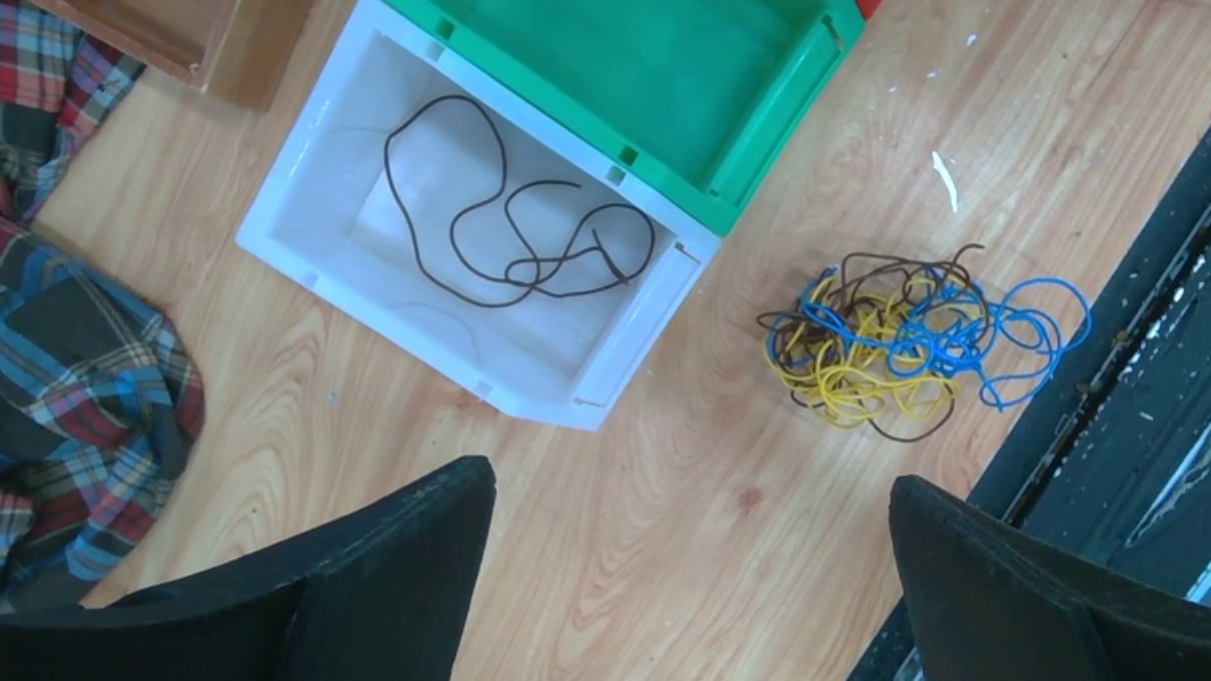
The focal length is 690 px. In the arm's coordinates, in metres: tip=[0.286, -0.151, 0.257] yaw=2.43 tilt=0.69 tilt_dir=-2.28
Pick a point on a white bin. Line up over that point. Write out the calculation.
White bin: at (545, 356)
Going straight down, the gripper lands at: (694, 345)
Offset right in the image ≈ -0.083 m
Offset up in the image ≈ -0.007 m
Image right, in the arm's axes = (cos(yaw), sin(yaw)) = (cos(2.43), sin(2.43)) = (-0.757, 0.653)
Image up, in the arm's axes = (-sin(yaw), cos(yaw)) = (-0.653, -0.757)
Move = offset right * image right + offset up * image up = -0.083 * (-0.757, 0.653) + (-0.007) * (-0.653, -0.757) = (0.067, -0.049) m
Target = tip + move = (0.286, -0.151) + (0.067, -0.049) = (0.353, -0.200) m
Length of the move = sqrt(0.067^2 + (-0.049)^2) = 0.083 m
Lined up to begin with (within 0.02 m)? 0.083 >= 0.02, so no
